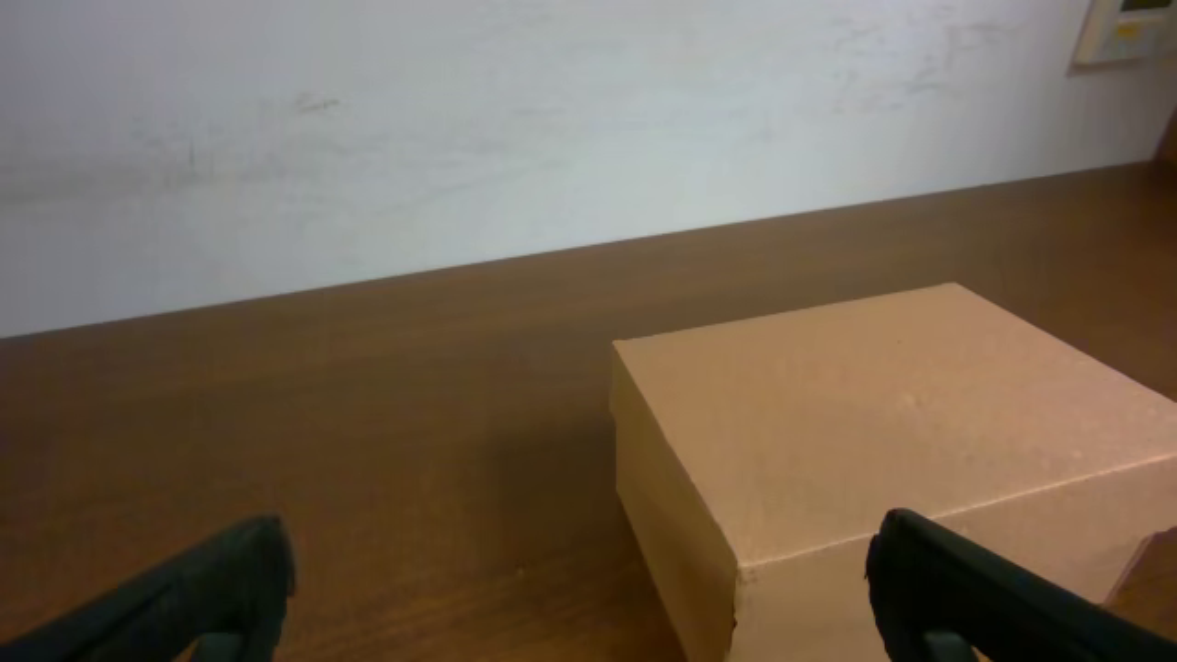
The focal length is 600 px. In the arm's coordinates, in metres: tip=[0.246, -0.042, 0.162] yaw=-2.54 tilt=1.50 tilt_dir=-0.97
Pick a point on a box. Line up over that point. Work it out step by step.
Box: at (815, 416)
Going straight down, the gripper lands: below the picture
Offset right in the picture ≈ 0.086 m
Offset up in the picture ≈ 0.119 m
Picture right, in the arm's axes = (cos(yaw), sin(yaw)) = (cos(-2.54), sin(-2.54)) = (-0.824, -0.566)
Picture up, in the arm's axes = (-sin(yaw), cos(yaw)) = (0.566, -0.824)
Move = offset right × picture right + offset up × picture up = 0.086 × (-0.824, -0.566) + 0.119 × (0.566, -0.824) = (-0.004, -0.147) m
New position = tip + move = (0.246, -0.042) + (-0.004, -0.147) = (0.242, -0.189) m
Distance to move = √((-0.004)² + (-0.147)²) = 0.147 m
Lined up before moving (within 0.02 m)? 0.147 ≥ 0.02, so no
